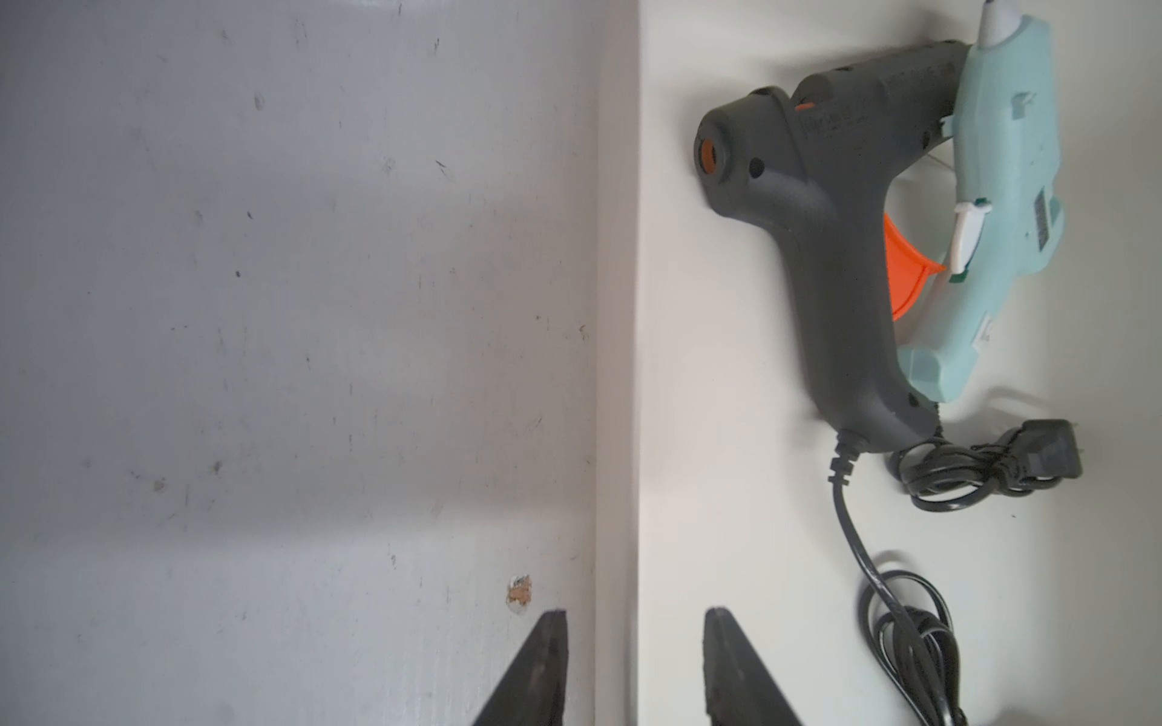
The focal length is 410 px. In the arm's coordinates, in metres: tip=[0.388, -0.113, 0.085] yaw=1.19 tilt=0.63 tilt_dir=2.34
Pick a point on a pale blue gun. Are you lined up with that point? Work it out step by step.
Pale blue gun: pixel (1002, 124)
Where the gripper would land if lowered vertically: (550, 531)
Gap right in the picture ≈ 0.159 m
Gap up in the picture ≈ 0.142 m
Picture right, in the arm's axes = (cos(yaw), sin(yaw)) = (cos(1.19), sin(1.19)) = (0.372, 0.928)
Picture up, in the arm's axes = (-sin(yaw), cos(yaw)) = (-0.928, 0.372)
Move = gap right · picture right + gap up · picture up = 0.159 · (0.372, 0.928) + 0.142 · (-0.928, 0.372) = (-0.073, 0.200) m
New position = tip + move = (0.388, -0.113) + (-0.073, 0.200) = (0.315, 0.087) m
Distance to move = √((-0.073)² + 0.200²) = 0.213 m
Lined up (within 0.02 m)? 0.213 ≥ 0.02, so no
